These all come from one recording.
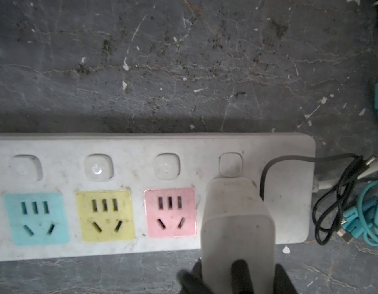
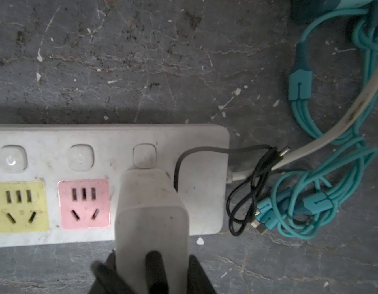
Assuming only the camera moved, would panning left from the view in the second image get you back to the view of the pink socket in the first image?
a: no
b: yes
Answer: b
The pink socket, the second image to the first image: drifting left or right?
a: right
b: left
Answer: a
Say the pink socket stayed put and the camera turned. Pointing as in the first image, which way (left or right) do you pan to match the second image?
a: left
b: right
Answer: b
